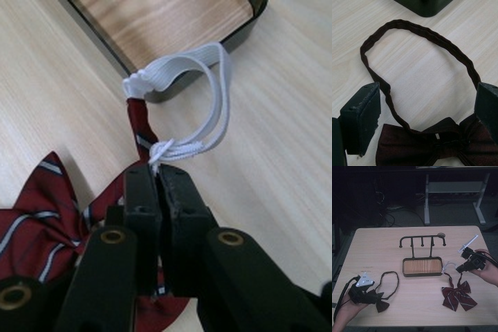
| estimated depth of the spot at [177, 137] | 20.9 centimeters |
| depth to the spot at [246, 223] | 20.3 centimeters |
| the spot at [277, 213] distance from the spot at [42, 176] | 15.6 centimeters |
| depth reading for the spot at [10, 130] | 20.7 centimeters |
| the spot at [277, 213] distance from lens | 20.4 centimeters |
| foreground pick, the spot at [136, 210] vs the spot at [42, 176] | The spot at [136, 210] |
